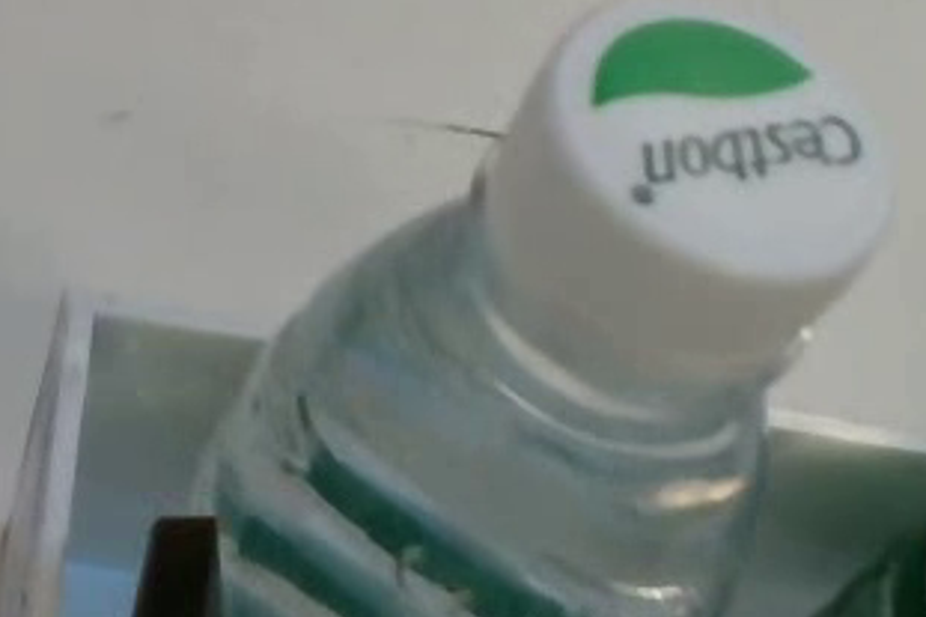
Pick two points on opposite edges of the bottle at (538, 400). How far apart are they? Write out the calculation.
Actual size ≈ 4.9 cm
Opposite edges: (332, 281), (747, 521)
Apparent size = √((747 − 332)² + (521 − 281)²) = 479 px
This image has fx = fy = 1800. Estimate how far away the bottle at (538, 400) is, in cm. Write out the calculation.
Depth = focal length × actual size ÷ apparent size = 1800 × 4.9 ÷ 479 = 18.4 cm
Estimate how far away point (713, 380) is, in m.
0.160
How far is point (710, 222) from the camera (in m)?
0.146
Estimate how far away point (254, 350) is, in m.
0.270
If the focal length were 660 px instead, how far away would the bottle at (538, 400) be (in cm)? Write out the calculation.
Depth = focal length × actual size ÷ apparent size = 660 × 4.9 ÷ 479 = 6.8 cm
